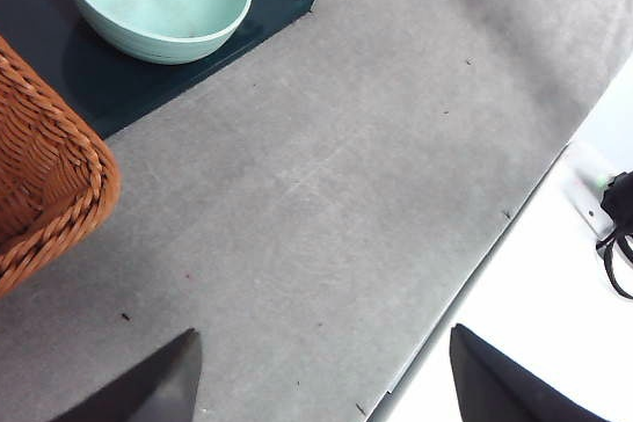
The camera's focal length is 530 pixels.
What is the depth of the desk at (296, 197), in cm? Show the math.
True size ≈ 25.1 cm
Endpoints: (170, 103), (443, 307)
Size in the image = sqrt((443 - 170)^2 + (307 - 103)^2) = 341 px
Depth = focal length * true size / size in the image = 530 * 25.1 / 341 = 39.0 cm
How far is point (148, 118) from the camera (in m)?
0.37
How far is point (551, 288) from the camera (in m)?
0.45
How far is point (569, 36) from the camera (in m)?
0.61
